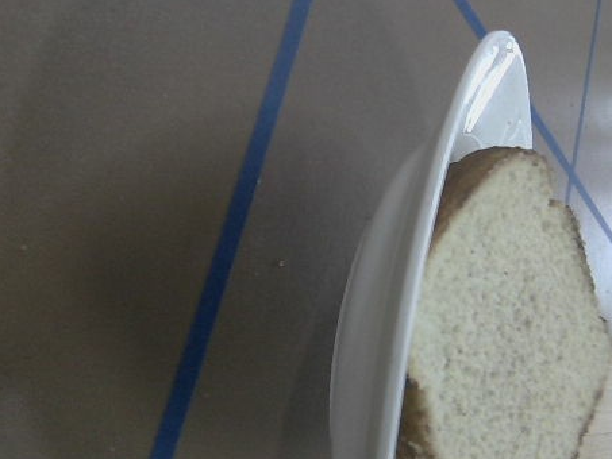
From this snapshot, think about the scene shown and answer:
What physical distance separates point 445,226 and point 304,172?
0.114 metres

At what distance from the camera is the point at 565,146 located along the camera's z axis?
0.637 m

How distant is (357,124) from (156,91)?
0.129 m

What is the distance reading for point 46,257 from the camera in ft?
0.616

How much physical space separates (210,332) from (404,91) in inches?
7.30

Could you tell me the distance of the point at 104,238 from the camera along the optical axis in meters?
0.202

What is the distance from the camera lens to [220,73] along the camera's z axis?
9.25 inches

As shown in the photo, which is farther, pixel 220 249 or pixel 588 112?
pixel 588 112

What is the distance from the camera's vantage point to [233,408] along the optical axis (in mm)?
259

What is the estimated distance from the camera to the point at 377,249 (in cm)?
18.3

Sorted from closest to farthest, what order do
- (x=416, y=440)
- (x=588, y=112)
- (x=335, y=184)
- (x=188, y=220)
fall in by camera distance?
(x=416, y=440)
(x=188, y=220)
(x=335, y=184)
(x=588, y=112)

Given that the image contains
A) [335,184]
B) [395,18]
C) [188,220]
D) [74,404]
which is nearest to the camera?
[74,404]

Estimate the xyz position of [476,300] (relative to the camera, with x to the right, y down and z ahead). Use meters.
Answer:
(0.051, 0.021, 0.187)

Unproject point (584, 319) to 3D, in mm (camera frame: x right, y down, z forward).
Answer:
(103, 33, 232)

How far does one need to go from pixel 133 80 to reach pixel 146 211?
0.044 m

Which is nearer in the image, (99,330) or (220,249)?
(99,330)

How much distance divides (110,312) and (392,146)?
0.637 feet

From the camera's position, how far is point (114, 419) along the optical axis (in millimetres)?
212

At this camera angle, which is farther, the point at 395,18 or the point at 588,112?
the point at 588,112

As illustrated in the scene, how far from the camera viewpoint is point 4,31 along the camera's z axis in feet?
0.554

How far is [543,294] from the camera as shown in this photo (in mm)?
213

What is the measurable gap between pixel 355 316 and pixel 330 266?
0.419 feet

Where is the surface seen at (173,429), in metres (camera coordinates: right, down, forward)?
(-0.048, 0.073, 0.234)
